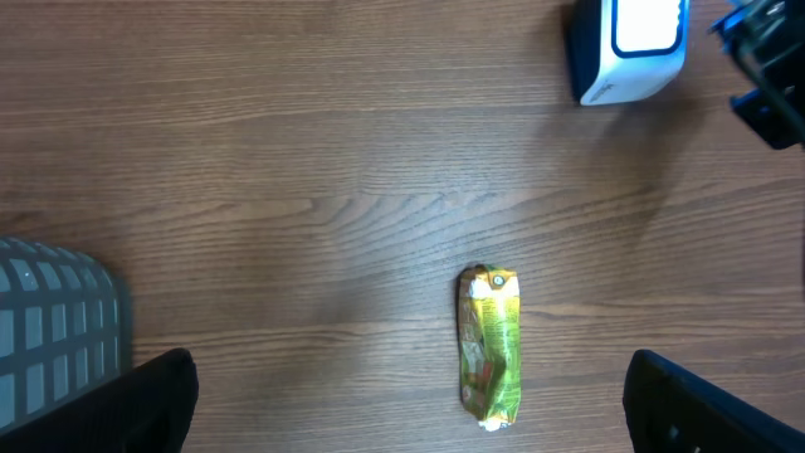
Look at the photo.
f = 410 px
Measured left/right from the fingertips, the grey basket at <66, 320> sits 9.2 in to the left.
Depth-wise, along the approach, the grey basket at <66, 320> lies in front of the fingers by 6.0 in.
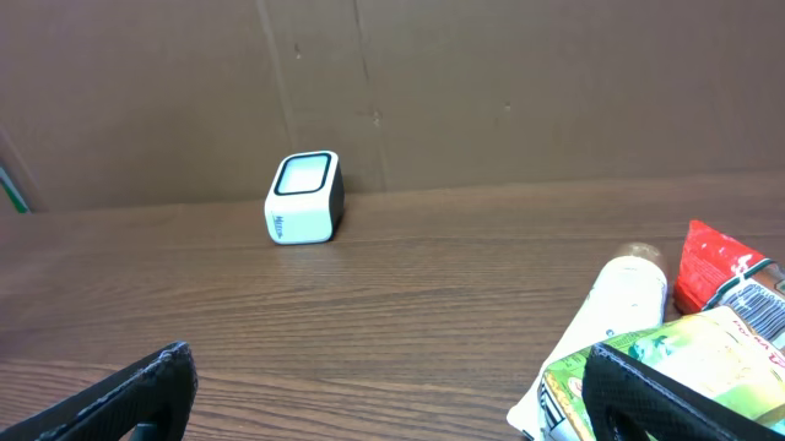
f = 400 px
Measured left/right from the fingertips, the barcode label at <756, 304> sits 9.6 in to the right.
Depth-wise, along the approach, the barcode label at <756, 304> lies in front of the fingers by 5.7 in.
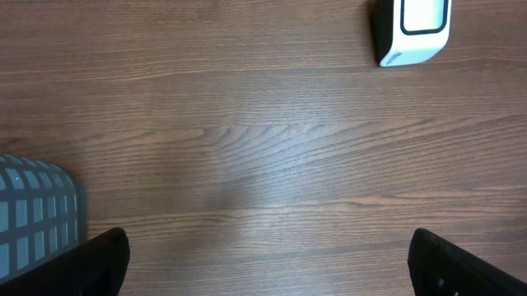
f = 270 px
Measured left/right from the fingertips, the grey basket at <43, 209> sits 9.3 in to the left.
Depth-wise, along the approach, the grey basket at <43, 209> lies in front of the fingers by 6.0 in.
